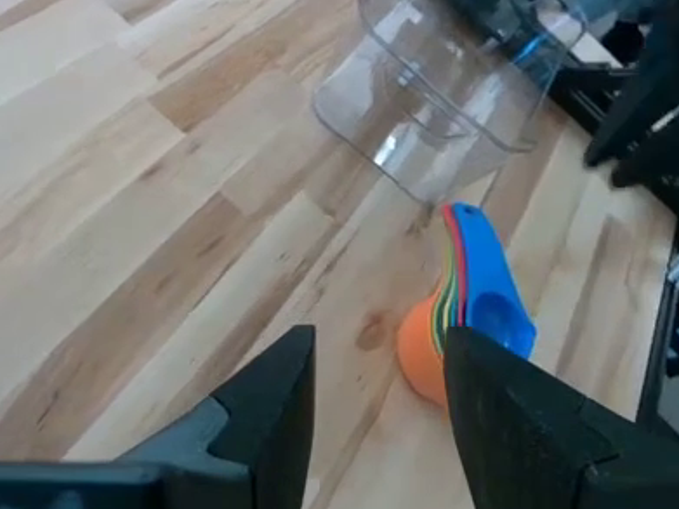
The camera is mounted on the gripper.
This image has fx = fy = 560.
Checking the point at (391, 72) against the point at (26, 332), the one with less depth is the point at (26, 332).
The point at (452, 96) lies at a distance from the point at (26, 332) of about 440 millimeters.
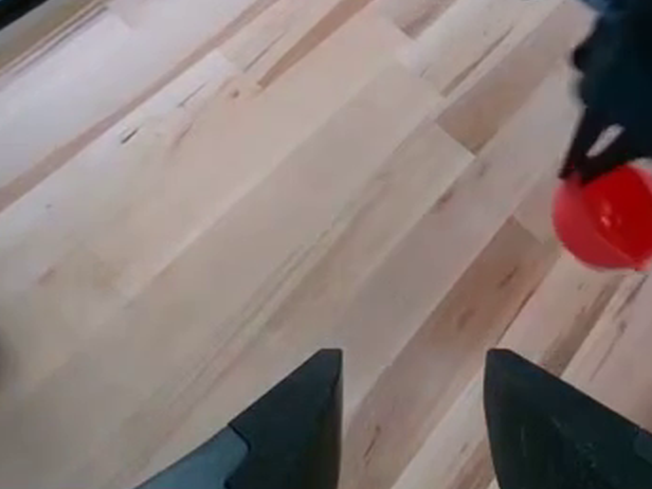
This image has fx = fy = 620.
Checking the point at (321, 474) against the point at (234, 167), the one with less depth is the point at (321, 474).
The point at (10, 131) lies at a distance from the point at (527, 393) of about 375 millimeters.
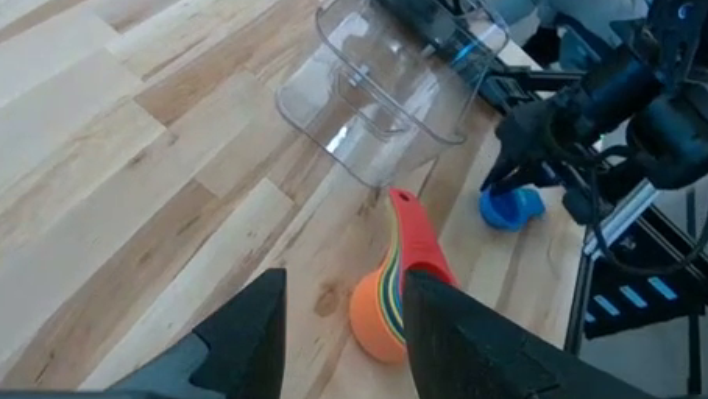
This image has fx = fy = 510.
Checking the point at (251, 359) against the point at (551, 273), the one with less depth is the point at (251, 359).
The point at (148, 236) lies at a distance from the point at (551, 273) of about 461 millimeters.
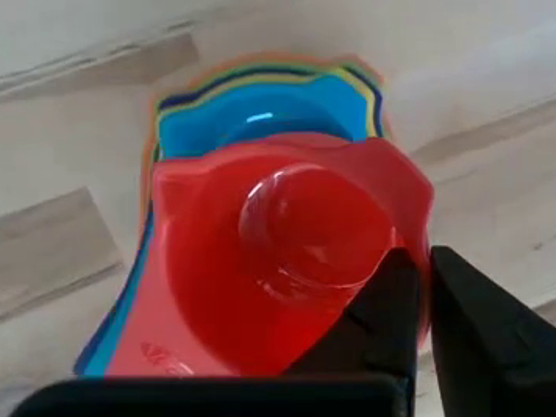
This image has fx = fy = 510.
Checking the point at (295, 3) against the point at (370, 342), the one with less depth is the point at (370, 342).
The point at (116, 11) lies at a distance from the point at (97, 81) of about 29 millimeters.
